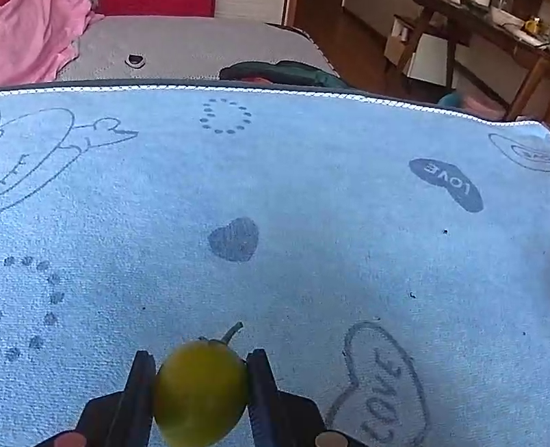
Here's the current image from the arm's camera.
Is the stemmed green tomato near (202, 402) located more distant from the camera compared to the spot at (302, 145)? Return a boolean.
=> false
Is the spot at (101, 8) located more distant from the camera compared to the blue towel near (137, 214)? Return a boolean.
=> true
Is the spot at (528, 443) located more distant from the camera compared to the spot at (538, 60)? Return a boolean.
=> false
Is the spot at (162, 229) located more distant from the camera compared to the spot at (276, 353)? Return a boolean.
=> true
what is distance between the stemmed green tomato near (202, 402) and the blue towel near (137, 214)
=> 16.9 cm
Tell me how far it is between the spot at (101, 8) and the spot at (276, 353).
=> 292.3 cm
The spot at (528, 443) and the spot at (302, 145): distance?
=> 28.2 cm
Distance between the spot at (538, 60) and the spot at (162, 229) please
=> 178.5 cm
